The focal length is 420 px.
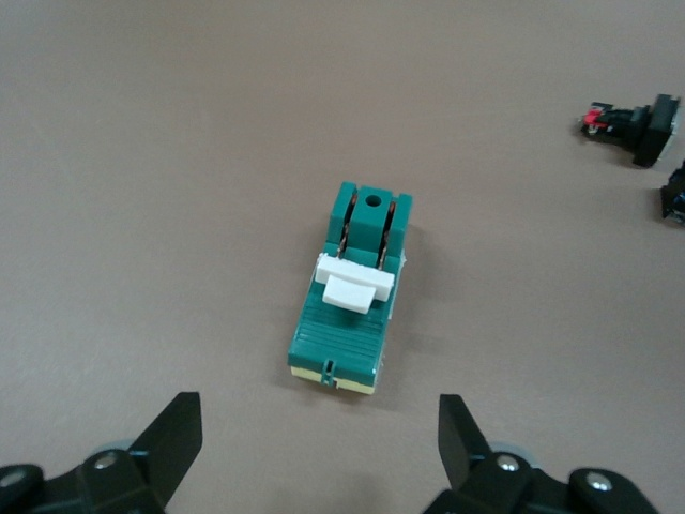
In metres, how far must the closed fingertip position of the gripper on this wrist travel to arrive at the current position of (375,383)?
0.04

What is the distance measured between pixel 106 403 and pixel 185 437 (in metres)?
0.10

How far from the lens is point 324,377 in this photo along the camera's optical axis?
0.655 feet

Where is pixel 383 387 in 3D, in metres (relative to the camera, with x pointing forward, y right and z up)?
(0.217, 0.020, -0.066)

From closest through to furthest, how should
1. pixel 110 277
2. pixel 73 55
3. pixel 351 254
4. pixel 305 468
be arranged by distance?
pixel 305 468
pixel 351 254
pixel 110 277
pixel 73 55

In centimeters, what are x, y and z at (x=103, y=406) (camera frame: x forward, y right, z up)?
(20.7, -12.2, -7.3)

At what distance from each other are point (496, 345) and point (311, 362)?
10.7 cm

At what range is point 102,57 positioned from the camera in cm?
38.5

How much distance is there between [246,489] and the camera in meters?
0.19

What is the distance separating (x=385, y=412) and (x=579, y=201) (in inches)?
8.34

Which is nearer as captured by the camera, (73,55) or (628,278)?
(628,278)

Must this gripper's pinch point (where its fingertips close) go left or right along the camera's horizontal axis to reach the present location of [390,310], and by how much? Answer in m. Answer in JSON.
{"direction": "right", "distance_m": 0.033}

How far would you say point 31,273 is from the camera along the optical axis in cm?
25.0

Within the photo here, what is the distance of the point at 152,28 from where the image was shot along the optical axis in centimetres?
41.8

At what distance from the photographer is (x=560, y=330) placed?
0.24m

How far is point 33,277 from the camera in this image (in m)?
0.25

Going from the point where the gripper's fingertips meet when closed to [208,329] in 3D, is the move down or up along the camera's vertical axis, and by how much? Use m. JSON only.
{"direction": "up", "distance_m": 0.024}

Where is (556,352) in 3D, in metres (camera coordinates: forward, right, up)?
(0.231, 0.118, -0.051)

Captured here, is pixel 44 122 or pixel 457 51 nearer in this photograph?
pixel 44 122

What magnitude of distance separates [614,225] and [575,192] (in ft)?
0.12

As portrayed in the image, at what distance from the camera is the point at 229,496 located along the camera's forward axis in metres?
0.19

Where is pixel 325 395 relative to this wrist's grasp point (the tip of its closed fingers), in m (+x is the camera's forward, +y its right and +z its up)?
(0.049, 0.000, -0.007)

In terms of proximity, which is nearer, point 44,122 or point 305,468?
point 305,468

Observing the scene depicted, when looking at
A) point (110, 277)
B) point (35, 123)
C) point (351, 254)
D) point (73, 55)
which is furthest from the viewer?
point (73, 55)

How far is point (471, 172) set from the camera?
313 millimetres

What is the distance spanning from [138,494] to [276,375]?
5.17 inches

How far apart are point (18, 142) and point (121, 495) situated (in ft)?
1.10
